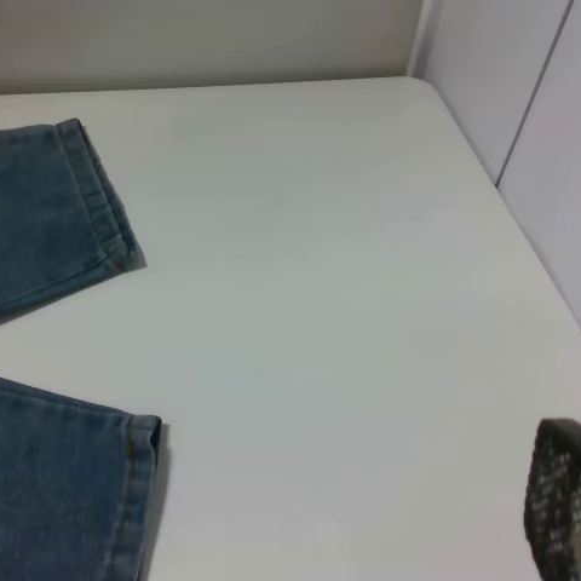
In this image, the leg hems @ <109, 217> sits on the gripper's left.
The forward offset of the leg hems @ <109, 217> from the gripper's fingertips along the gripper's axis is 42.2 centimeters.
